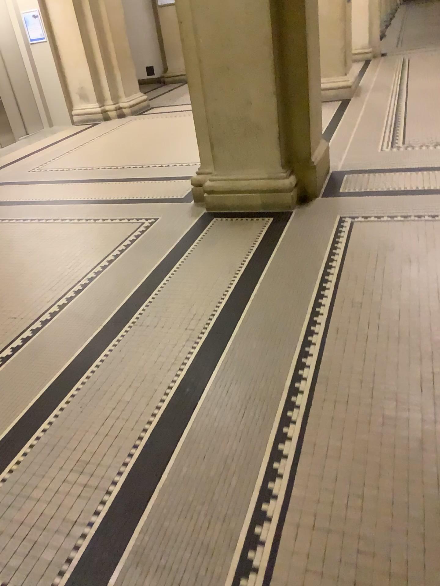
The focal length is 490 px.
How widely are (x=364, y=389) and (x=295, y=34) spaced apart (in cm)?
248

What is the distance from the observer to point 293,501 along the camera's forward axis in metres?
1.50

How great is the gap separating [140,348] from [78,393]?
14.2 inches

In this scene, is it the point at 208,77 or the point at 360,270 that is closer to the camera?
the point at 360,270

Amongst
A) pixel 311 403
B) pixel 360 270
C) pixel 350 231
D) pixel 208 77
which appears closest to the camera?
pixel 311 403

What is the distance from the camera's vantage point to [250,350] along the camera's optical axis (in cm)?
218

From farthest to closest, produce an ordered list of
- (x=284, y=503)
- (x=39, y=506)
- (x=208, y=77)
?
(x=208, y=77) → (x=39, y=506) → (x=284, y=503)

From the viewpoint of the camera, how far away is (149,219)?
382cm

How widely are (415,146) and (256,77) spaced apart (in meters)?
1.94

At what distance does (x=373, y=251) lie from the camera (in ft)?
9.25

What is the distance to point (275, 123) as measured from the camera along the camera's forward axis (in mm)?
3373

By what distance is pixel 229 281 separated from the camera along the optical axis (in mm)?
2760

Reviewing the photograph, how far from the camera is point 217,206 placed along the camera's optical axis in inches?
147

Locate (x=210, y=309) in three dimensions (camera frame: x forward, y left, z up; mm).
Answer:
(2533, 42, -117)

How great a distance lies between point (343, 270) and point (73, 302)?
156 cm

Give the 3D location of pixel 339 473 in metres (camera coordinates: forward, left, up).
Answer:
(1.56, -0.39, -0.60)

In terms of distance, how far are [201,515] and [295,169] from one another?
8.98 ft

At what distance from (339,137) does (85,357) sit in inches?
148

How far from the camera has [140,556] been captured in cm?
141

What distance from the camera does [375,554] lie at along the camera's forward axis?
132 centimetres

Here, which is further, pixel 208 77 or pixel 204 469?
pixel 208 77

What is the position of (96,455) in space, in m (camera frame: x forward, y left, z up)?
(1.76, 0.45, -0.61)

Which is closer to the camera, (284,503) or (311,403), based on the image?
(284,503)
